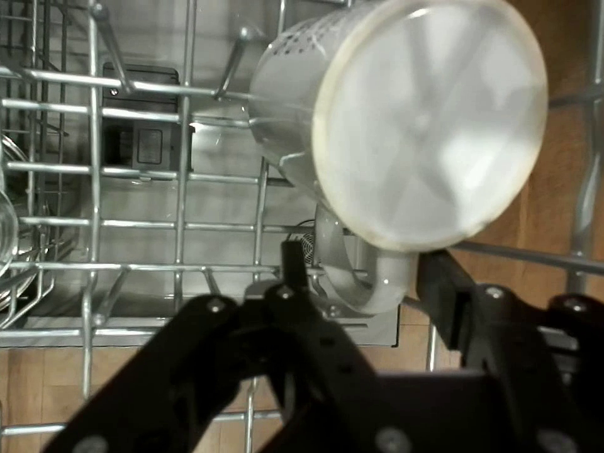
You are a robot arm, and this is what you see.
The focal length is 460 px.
[INFO] depth to the surface at (128, 393) (centimeters): 8.6
[INFO] the surface at (195, 310) → the surface at (114, 157) length (centimeters): 53.5
[INFO] which nearer the surface at (173, 435) or the surface at (385, 236): surface at (173, 435)
[INFO] farther object (the surface at (152, 279) | the surface at (195, 310)): surface at (152, 279)
[INFO] the surface at (114, 157) depth (from camera) (centimeters): 59.0
[INFO] the surface at (482, 425) ↔ the surface at (152, 279) distance (centimeters): 57.8
